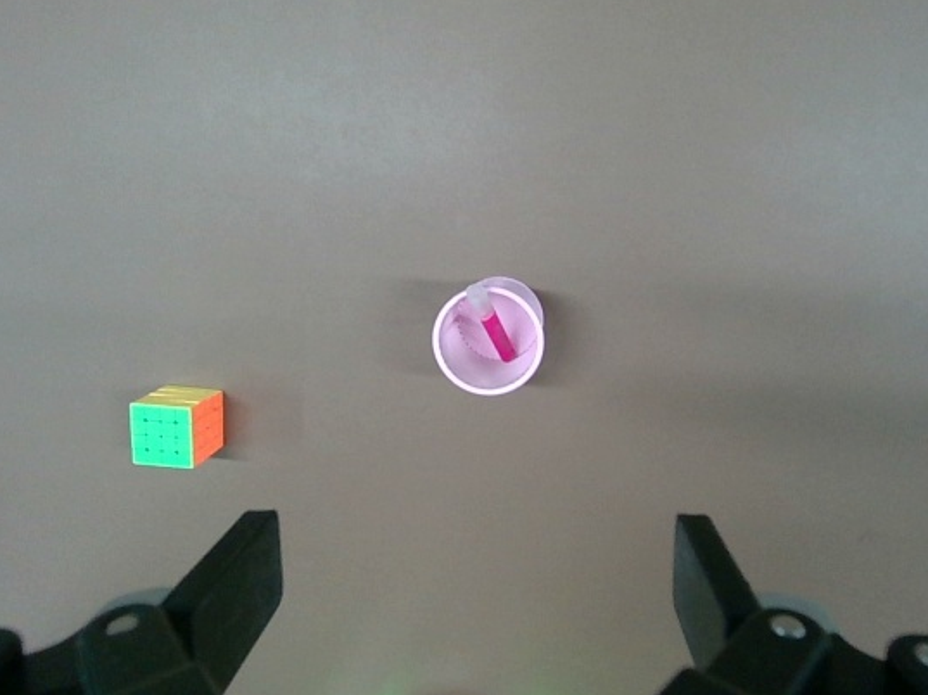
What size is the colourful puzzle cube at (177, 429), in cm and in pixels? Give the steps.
Physical size: about 7.9 cm
Endpoints: (177, 386), (177, 467)
Apparent size = 467 - 386 = 81 px
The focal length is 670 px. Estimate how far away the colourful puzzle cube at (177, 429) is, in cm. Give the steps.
Depth = focal length * physical size / apparent size = 670 * 7.9 / 81 = 65.3 cm
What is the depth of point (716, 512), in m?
0.65
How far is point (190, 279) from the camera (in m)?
0.65
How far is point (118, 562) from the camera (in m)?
0.70
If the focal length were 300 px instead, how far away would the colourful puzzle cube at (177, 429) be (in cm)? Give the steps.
Depth = focal length * physical size / apparent size = 300 * 7.9 / 81 = 29.3 cm
